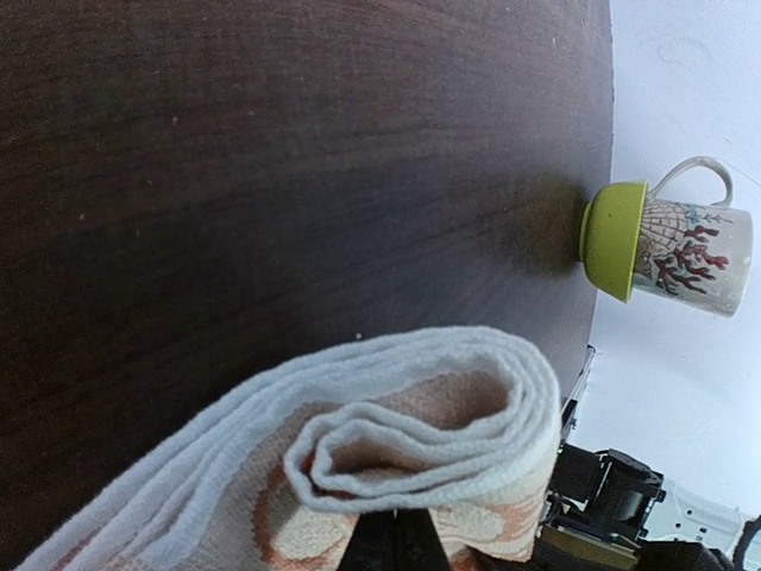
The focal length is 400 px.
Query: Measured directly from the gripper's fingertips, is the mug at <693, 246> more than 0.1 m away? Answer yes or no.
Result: Yes.
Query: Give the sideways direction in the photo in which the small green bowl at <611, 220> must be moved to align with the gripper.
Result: left
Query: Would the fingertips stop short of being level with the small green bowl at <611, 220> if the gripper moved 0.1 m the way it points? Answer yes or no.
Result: Yes.
